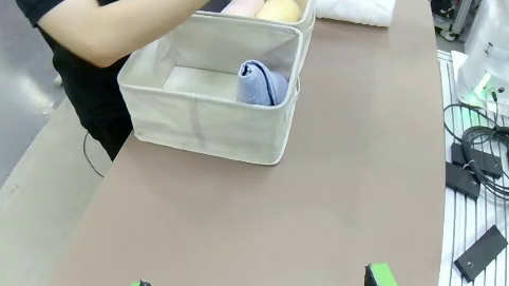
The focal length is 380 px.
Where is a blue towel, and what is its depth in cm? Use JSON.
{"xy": [264, 87], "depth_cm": 55.8}
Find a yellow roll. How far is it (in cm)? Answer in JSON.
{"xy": [280, 10], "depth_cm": 80.1}
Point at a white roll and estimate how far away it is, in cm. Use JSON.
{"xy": [364, 7], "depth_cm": 82.7}
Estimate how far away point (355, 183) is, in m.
0.634
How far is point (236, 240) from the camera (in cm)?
59.1
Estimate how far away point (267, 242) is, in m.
0.587
